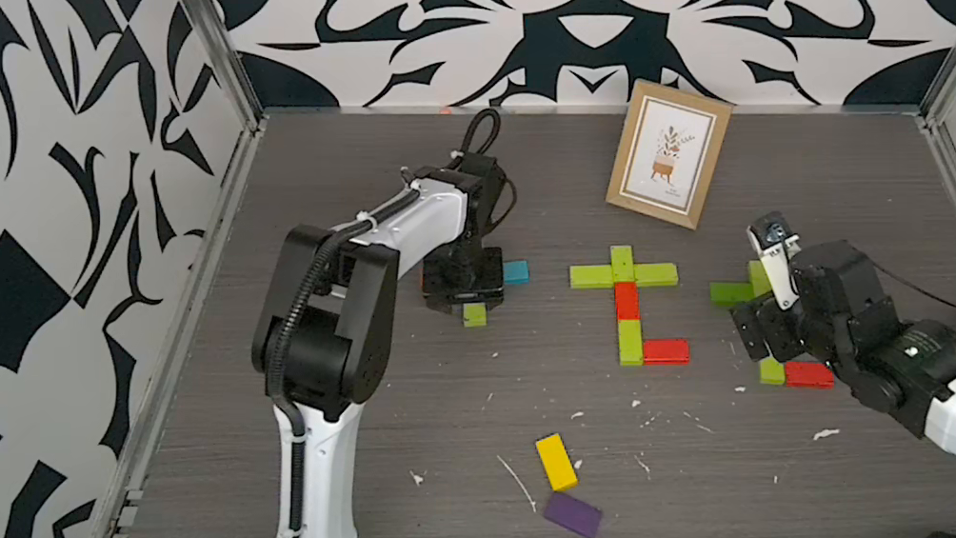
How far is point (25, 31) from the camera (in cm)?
75.7
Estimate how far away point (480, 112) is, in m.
0.917
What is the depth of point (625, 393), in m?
0.922
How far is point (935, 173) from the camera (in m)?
1.189
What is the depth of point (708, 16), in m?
1.137
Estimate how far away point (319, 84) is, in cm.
122.8
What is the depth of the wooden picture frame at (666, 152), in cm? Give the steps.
Opposite edges: (647, 215), (685, 89)
Real size ≈ 19.5 cm
Size in the image = √((685 - 647)² + (215 - 89)²) = 132 px
Focal length ≈ 720 px
Distance from the camera = focal length · real size / size in the image = 720 · 19.5 / 132 = 106.4 cm
